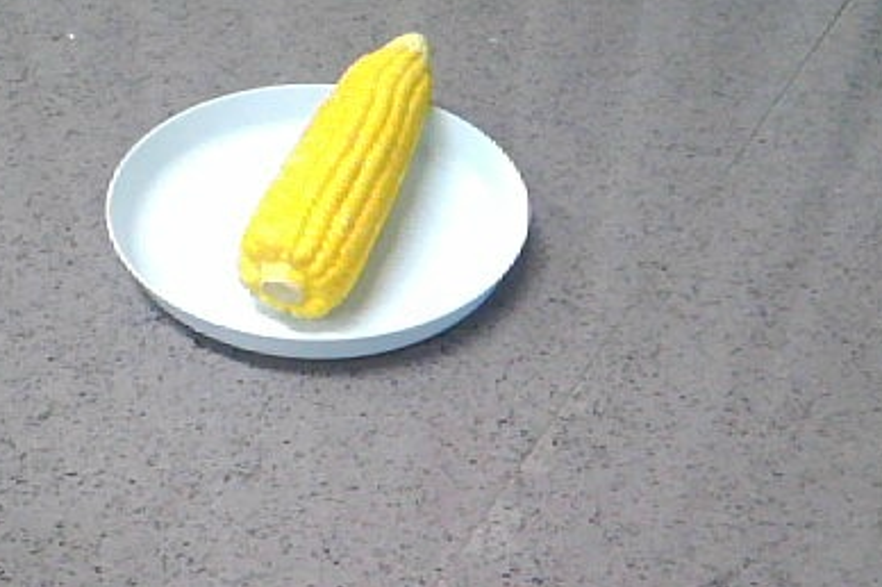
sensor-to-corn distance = 43.9 cm
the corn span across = 4.7 cm
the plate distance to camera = 51.9 cm
